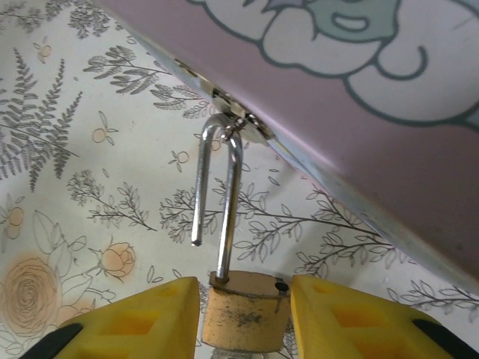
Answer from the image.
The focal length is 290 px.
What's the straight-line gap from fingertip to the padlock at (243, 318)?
0.9 centimetres
